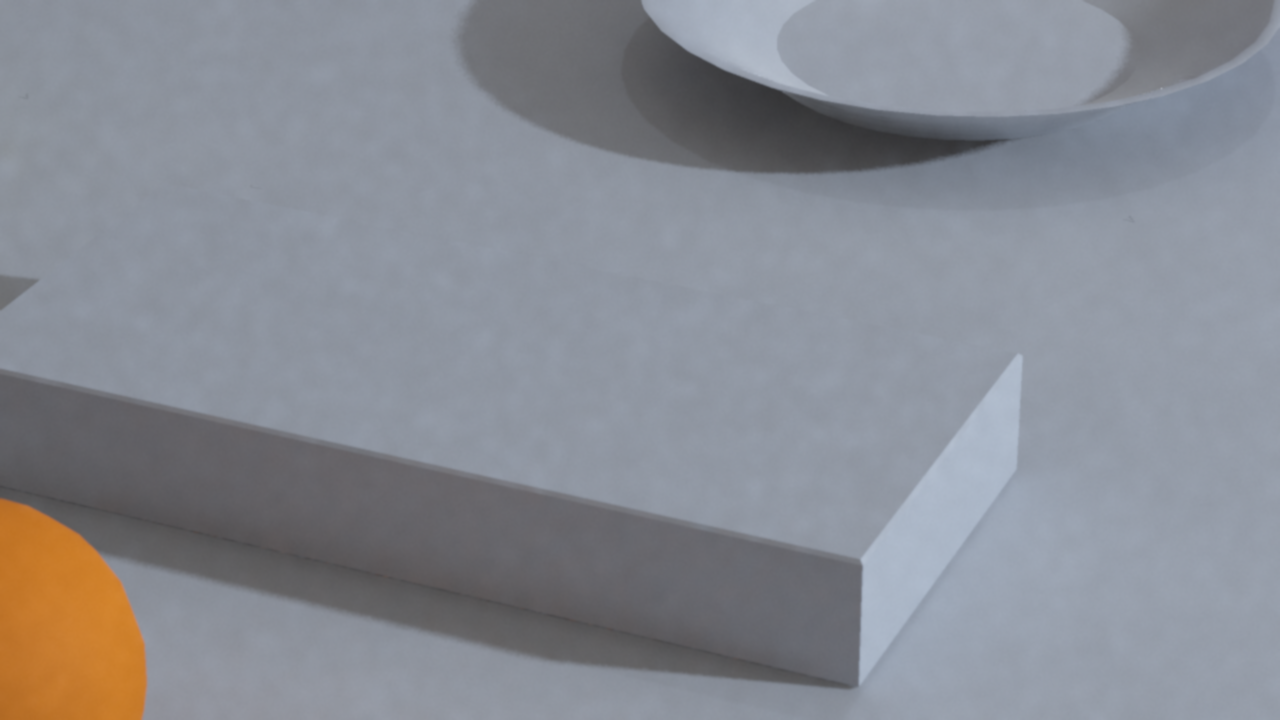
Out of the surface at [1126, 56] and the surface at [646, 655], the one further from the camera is the surface at [1126, 56].
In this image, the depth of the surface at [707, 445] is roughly 801 millimetres.
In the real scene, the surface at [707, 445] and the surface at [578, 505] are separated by 34 millimetres, point to point.
